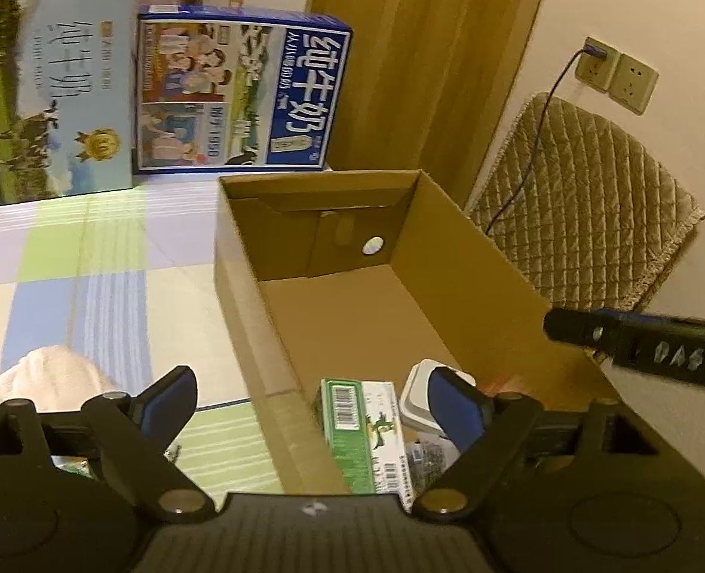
Input: Tell me how far into the scene the cardboard box at <469, 227> sits, measured from the camera. Report lengths in inches. A rough figure will do.
Output: about 16 inches
Input: Distance of the checked cloth at <27, 275> from the lens? Report lengths in inches. A rough figure will do.
Output: about 15 inches
Input: Quick one: pixel <138, 473> or pixel <126, 5>, which is farther out from the camera?
Output: pixel <126, 5>
